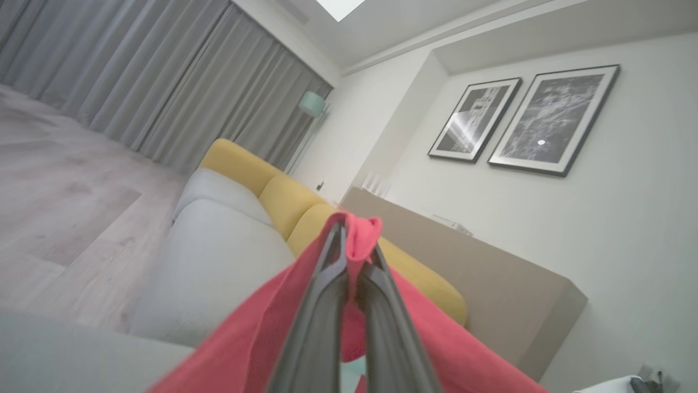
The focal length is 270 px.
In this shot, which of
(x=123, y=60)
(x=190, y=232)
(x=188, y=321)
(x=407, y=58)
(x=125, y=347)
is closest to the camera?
(x=125, y=347)

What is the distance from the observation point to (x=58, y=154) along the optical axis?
1710 mm

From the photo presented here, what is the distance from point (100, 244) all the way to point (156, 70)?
2.637 meters

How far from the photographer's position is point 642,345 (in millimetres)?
752

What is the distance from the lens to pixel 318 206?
5.723 feet

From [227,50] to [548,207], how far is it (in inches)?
141.79

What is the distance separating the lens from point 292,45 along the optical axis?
3421mm

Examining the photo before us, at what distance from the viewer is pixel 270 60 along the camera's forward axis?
3.380 metres

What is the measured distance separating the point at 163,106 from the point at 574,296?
3.876 meters

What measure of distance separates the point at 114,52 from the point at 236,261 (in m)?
3.295

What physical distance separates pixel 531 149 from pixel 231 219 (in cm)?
156.8

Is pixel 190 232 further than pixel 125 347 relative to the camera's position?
Yes

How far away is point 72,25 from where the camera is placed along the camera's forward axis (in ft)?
8.066

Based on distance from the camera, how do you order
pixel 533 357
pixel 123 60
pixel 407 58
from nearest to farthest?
pixel 533 357 < pixel 407 58 < pixel 123 60

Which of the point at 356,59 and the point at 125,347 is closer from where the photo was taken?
the point at 125,347

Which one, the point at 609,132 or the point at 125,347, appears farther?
the point at 609,132

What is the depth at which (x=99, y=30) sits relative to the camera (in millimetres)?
2572

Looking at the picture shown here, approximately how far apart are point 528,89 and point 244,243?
69.67 inches

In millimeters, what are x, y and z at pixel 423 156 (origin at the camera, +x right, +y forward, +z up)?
(573, 2040, 401)

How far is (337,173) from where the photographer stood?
2404mm

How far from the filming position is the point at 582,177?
3.697 ft

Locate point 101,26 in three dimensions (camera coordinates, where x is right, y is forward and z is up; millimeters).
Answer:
(-2540, 2570, 1880)

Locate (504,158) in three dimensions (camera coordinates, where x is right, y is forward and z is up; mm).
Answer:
(857, 1457, 280)
